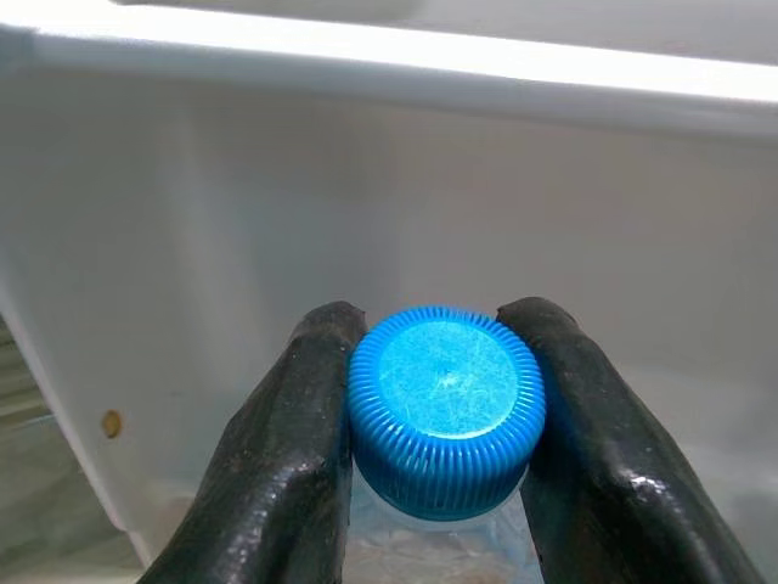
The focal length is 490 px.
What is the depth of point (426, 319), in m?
0.08
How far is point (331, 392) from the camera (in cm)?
6.7
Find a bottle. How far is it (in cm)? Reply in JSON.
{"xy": [446, 408], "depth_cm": 6.8}
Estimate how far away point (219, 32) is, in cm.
10.4
